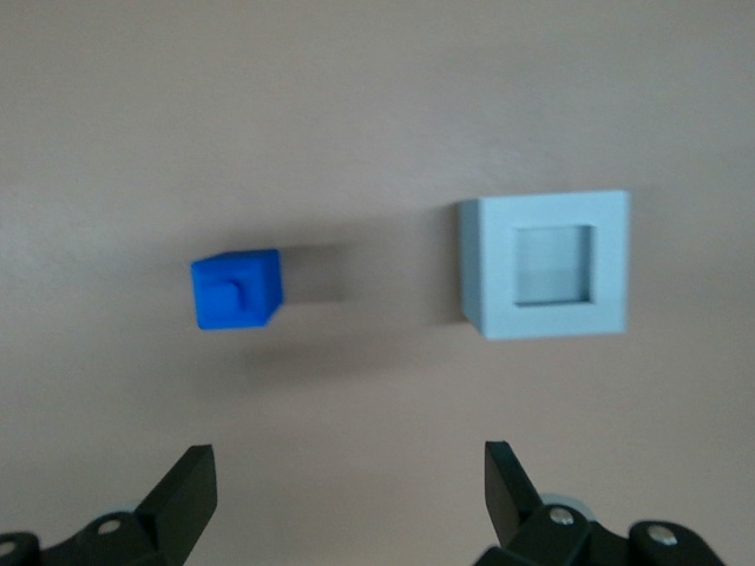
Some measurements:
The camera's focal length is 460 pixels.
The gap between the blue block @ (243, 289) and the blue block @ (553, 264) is 5.3 inches.
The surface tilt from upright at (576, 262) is 83°.
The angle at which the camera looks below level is 81°.
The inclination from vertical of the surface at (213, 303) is 87°.
